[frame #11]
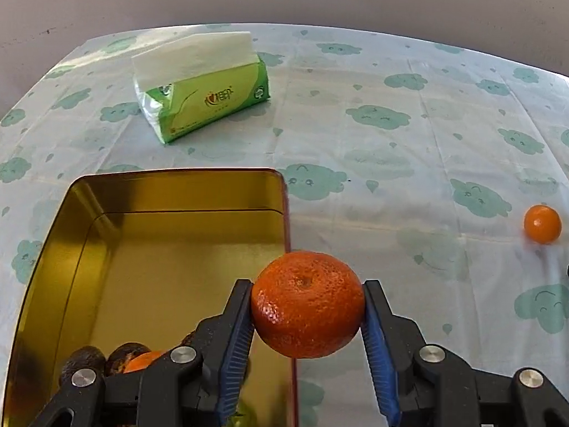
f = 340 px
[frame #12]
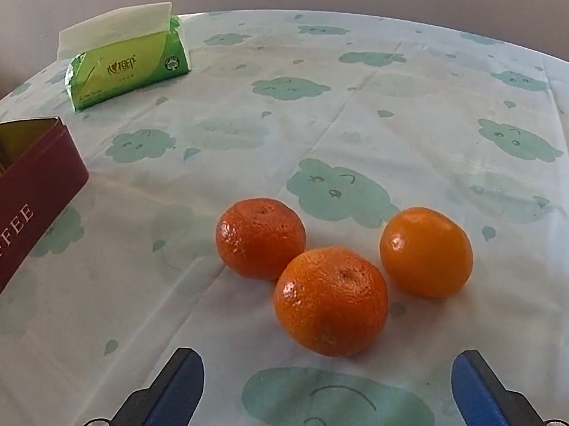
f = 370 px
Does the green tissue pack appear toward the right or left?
Left

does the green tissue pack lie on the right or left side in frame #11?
Left

